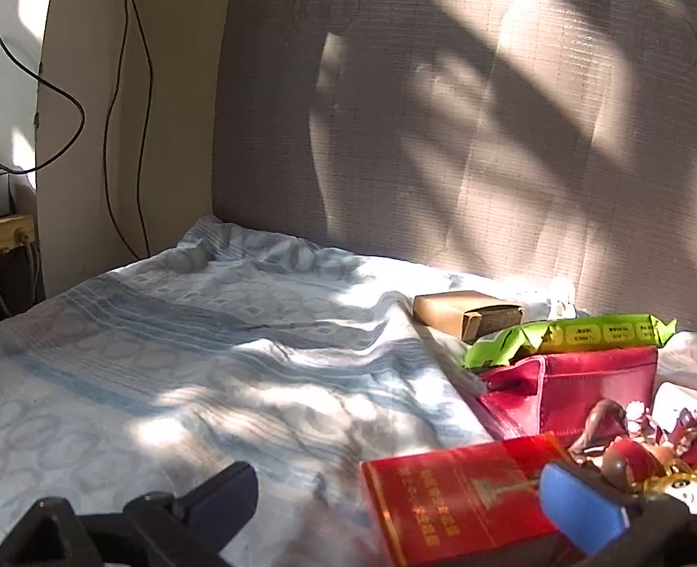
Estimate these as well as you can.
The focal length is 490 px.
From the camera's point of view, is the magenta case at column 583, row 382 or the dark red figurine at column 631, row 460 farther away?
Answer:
The magenta case, by depth.
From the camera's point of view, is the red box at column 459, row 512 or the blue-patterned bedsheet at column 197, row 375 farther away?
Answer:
The blue-patterned bedsheet, by depth.
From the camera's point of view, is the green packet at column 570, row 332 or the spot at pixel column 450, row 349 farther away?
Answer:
The spot at pixel column 450, row 349, by depth.
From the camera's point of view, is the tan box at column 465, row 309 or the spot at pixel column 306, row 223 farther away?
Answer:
The spot at pixel column 306, row 223, by depth.
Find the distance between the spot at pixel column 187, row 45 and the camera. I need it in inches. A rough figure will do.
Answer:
Estimated at 21 inches.
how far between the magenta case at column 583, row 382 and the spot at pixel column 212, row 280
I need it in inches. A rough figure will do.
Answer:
My estimate is 14 inches.
